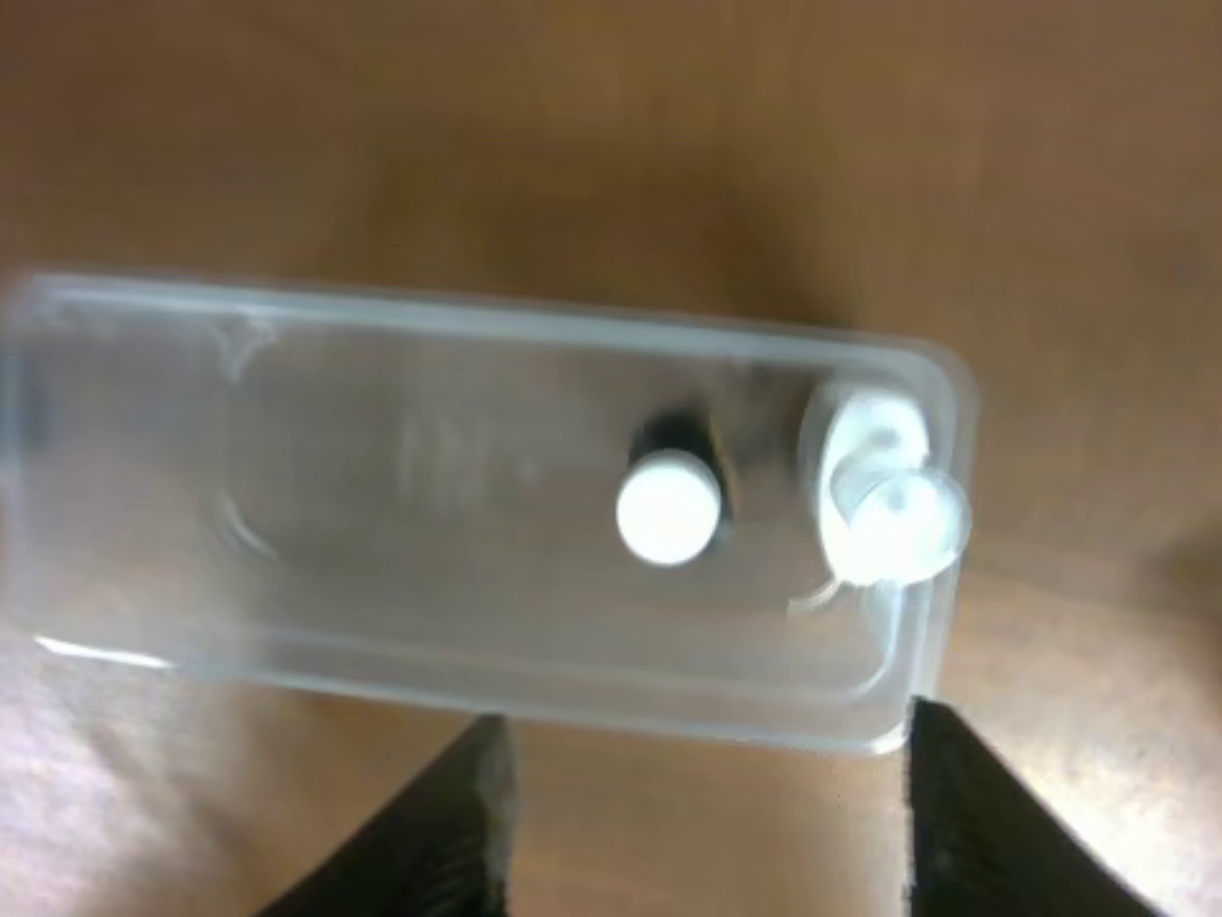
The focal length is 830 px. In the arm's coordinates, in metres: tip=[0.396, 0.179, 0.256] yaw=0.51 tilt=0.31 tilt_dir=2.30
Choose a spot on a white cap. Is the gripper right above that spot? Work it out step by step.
White cap: pixel (670, 500)
Going straight down, the gripper lands at: (714, 511)
Gap right in the image ~ -0.013 m
Gap up in the image ~ 0.003 m
Image right, in the arm's axes = (cos(yaw), sin(yaw)) = (cos(0.51), sin(0.51)) = (0.873, 0.488)
Image up, in the arm's axes = (-sin(yaw), cos(yaw)) = (-0.488, 0.873)
Move = gap right * image right + gap up * image up = -0.013 * (0.873, 0.488) + 0.003 * (-0.488, 0.873) = (-0.013, -0.004) m
New position = tip + move = (0.396, 0.179) + (-0.013, -0.004) = (0.383, 0.175) m
Length of the move = sqrt((-0.013)**2 + (-0.004)**2) = 0.014 m
Lined up (within 0.02 m)? 0.014 < 0.02, so yes
